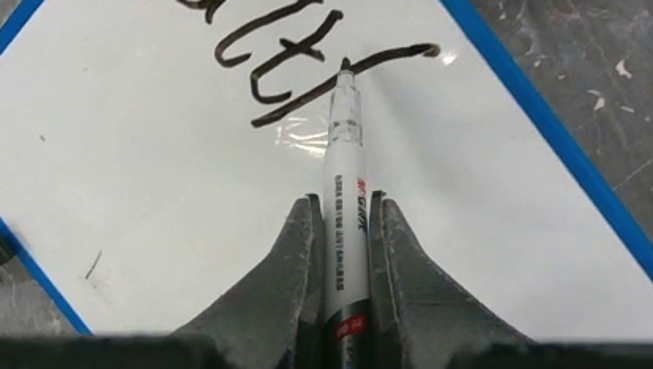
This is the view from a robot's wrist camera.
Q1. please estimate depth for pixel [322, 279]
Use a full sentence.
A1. Pixel [322, 279] sits 99 millimetres from the camera.

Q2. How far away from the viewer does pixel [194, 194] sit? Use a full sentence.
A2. The distance from the camera to pixel [194, 194] comes out to 243 millimetres.

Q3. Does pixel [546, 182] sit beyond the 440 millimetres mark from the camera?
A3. nope

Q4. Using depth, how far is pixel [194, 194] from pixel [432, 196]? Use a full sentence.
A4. Pixel [194, 194] and pixel [432, 196] sit about 86 millimetres from each other.

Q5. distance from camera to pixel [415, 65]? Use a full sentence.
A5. The camera is separated from pixel [415, 65] by 194 millimetres.

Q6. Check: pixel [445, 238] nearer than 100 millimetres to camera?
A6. nope

